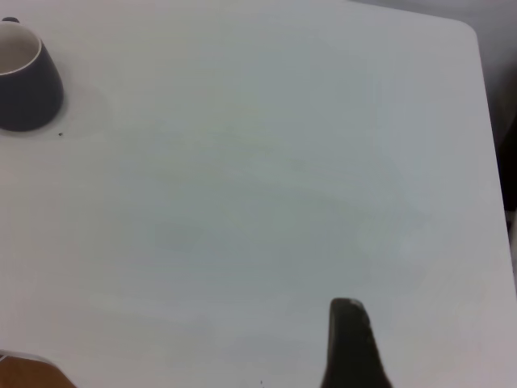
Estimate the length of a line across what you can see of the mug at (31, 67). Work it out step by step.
Actual span ≈ 10.3 cm
Edge pixels: (31, 31), (31, 128)
Span in the image = 128 - 31 = 97 px
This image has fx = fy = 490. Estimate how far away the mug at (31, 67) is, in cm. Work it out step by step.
Distance = focal length * actual span / span in the image = 490 * 10.3 / 97 = 52.0 cm
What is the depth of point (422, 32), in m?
0.683
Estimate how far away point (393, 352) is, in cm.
46.8
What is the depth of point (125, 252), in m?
0.490
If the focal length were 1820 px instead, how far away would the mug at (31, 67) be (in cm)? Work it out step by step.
Distance = focal length * actual span / span in the image = 1820 * 10.3 / 97 = 193.3 cm
